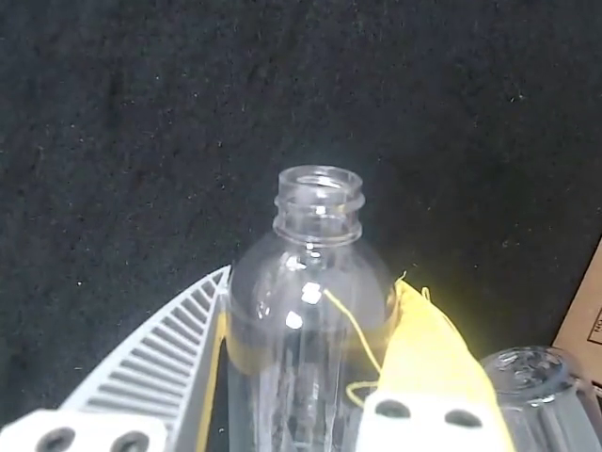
Comparing how far the spot at 88,419 and the spot at 578,421 are from the camera, the nearer is the spot at 88,419.
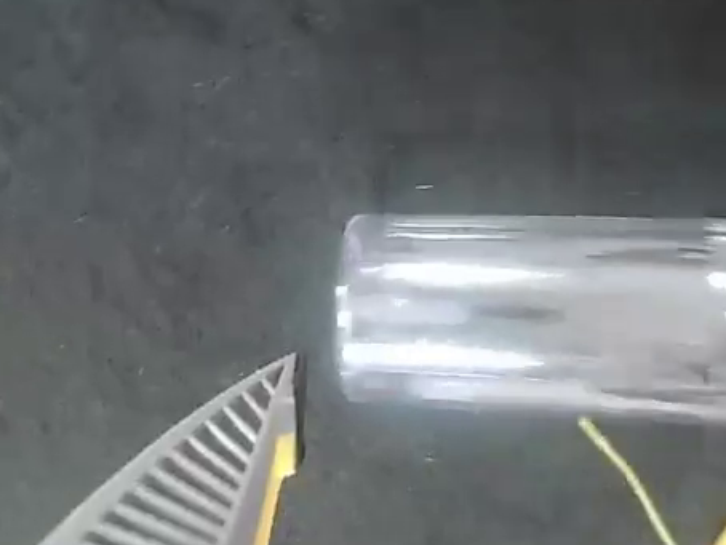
Comparing how far the spot at 194,275 and the spot at 64,398 are from the camera, the nearer is the spot at 194,275.
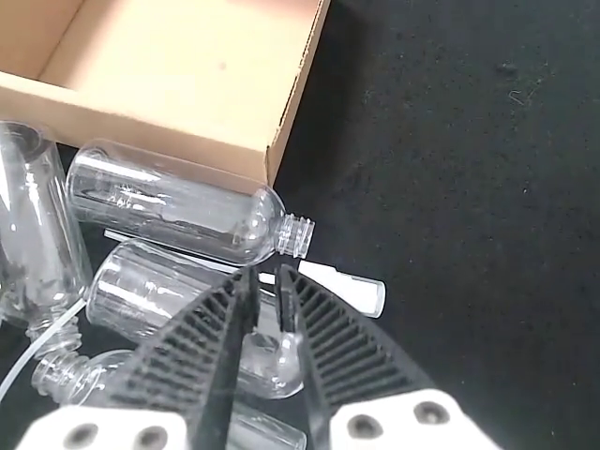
Comparing how far the spot at 487,225 and the spot at 467,52 are from the camera, the nearer is the spot at 487,225.
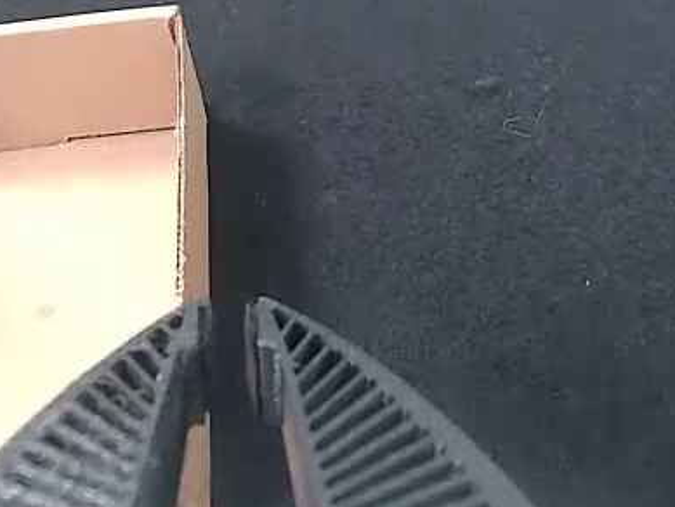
Comparing how far the spot at 611,224 and the spot at 314,68 are from the camera, the nearer is the spot at 611,224.
